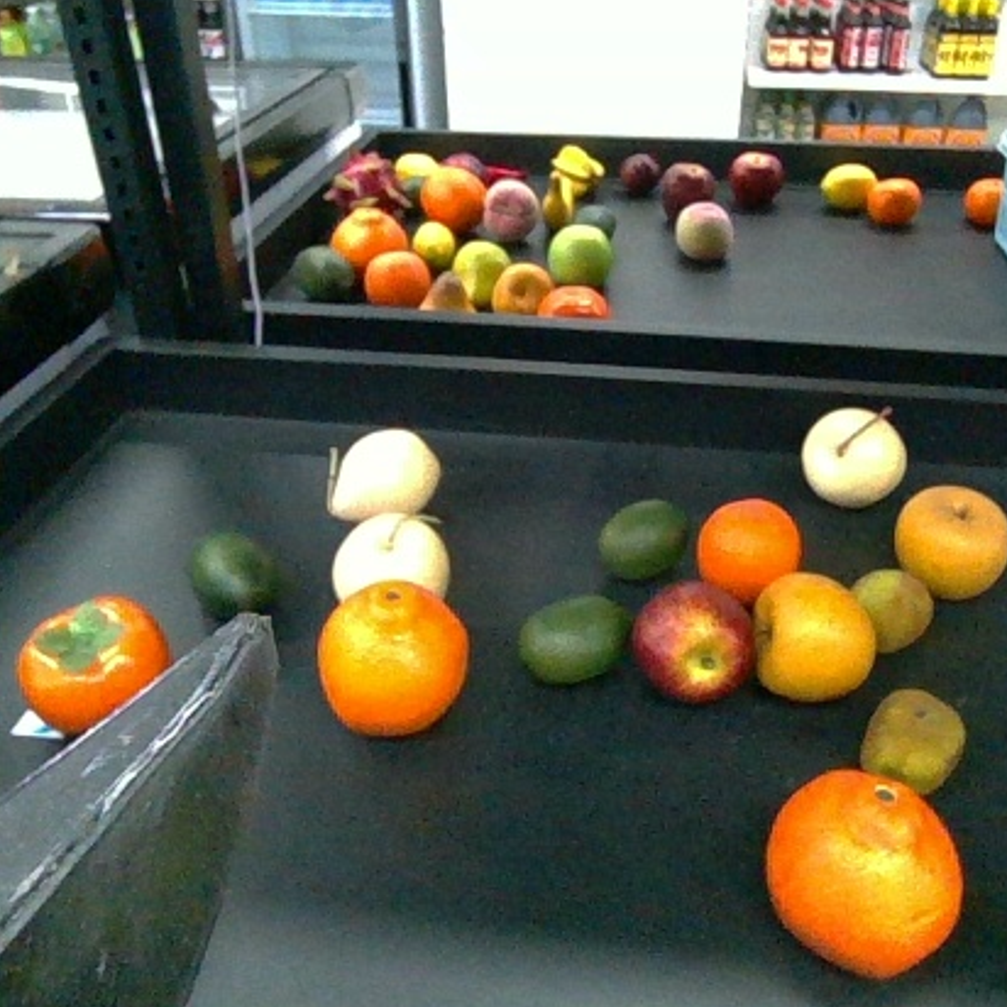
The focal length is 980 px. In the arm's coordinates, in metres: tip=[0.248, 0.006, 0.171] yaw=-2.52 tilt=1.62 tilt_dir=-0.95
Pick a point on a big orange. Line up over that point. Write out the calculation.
Big orange: at (866, 871)
Spot straight below the gripper: below the image
Error right in the image ≈ 0.125 m
Error up in the image ≈ 0.247 m
Image right, in the arm's axes = (cos(yaw), sin(yaw)) = (cos(-2.52), sin(-2.52)) = (-0.813, -0.582)
Image up, in the arm's axes = (-sin(yaw), cos(yaw)) = (0.582, -0.813)
Move = error right × image right + error up × image up = 0.125 × (-0.813, -0.582) + 0.247 × (0.582, -0.813) = (0.042, -0.274) m
New position = tip + move = (0.248, 0.006) + (0.042, -0.274) = (0.290, -0.268) m
Length of the move = √(0.042² + (-0.274)²) = 0.277 m
Lined up already (within 0.02 m)? 0.277 ≥ 0.02, so no
